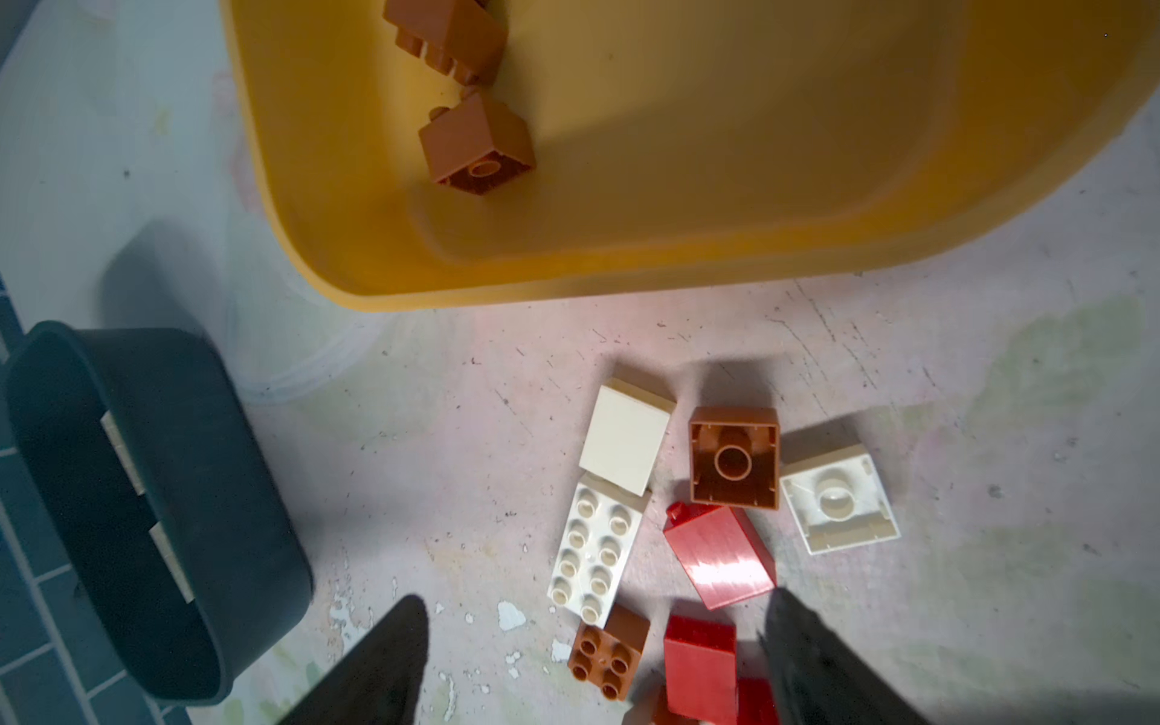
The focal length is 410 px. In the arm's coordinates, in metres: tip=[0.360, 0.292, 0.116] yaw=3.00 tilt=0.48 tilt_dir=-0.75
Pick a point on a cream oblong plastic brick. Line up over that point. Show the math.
Cream oblong plastic brick: at (831, 487)
Going straight down, the gripper lands at: (674, 449)
Error right in the image ≈ 0.061 m
Error up in the image ≈ 0.000 m
Image right, in the arm's axes = (cos(yaw), sin(yaw)) = (cos(3.00), sin(3.00)) = (-0.990, 0.141)
Image up, in the arm's axes = (-sin(yaw), cos(yaw)) = (-0.141, -0.990)
Move = error right × image right + error up × image up = 0.061 × (-0.990, 0.141) + 0.000 × (-0.141, -0.990) = (-0.060, 0.009) m
Goal = tip + move = (0.360, 0.292) + (-0.060, 0.009) = (0.300, 0.301) m
Length of the move = √((-0.060)² + 0.009²) = 0.061 m
Lined up already (within 0.02 m)? 0.061 ≥ 0.02, so no
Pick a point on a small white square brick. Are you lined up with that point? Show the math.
Small white square brick: at (630, 416)
Going straight down, the gripper lands at: (674, 449)
Error right in the image ≈ -0.017 m
Error up in the image ≈ 0.017 m
Image right, in the arm's axes = (cos(yaw), sin(yaw)) = (cos(3.00), sin(3.00)) = (-0.990, 0.141)
Image up, in the arm's axes = (-sin(yaw), cos(yaw)) = (-0.141, -0.990)
Move = error right × image right + error up × image up = -0.017 × (-0.990, 0.141) + 0.017 × (-0.141, -0.990) = (0.014, -0.019) m
Goal = tip + move = (0.360, 0.292) + (0.014, -0.019) = (0.374, 0.273) m
Length of the move = √(0.014² + (-0.019)²) = 0.024 m
Lined up (within 0.02 m)? 0.024 ≥ 0.02, so no
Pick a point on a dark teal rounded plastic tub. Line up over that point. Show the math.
Dark teal rounded plastic tub: at (151, 376)
Going straight down, the gripper lands at: (674, 449)
Error right in the image ≈ -0.300 m
Error up in the image ≈ 0.020 m
Image right, in the arm's axes = (cos(yaw), sin(yaw)) = (cos(3.00), sin(3.00)) = (-0.990, 0.141)
Image up, in the arm's axes = (-sin(yaw), cos(yaw)) = (-0.141, -0.990)
Move = error right × image right + error up × image up = -0.300 × (-0.990, 0.141) + 0.020 × (-0.141, -0.990) = (0.294, -0.062) m
Goal = tip + move = (0.360, 0.292) + (0.294, -0.062) = (0.654, 0.230) m
Length of the move = √(0.294² + (-0.062)²) = 0.300 m
Lined up already (within 0.02 m)? 0.300 ≥ 0.02, so no
